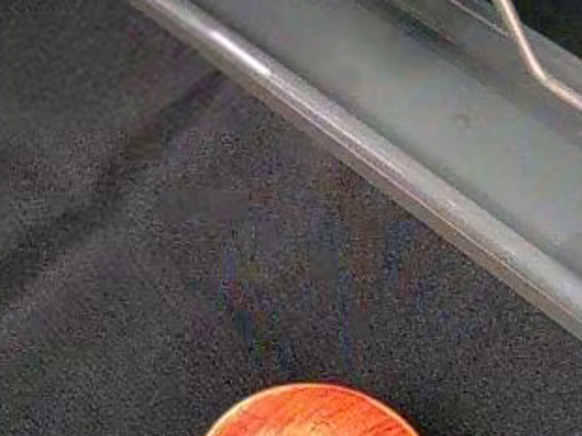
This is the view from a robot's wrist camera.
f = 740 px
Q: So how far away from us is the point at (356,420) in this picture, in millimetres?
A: 172 mm
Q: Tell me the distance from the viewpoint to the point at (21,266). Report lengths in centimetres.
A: 21.2 cm
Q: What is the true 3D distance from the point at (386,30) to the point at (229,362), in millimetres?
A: 119 mm
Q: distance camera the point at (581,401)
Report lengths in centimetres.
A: 20.2 cm
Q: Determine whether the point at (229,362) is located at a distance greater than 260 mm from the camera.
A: No
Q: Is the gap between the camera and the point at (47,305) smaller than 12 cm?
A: No
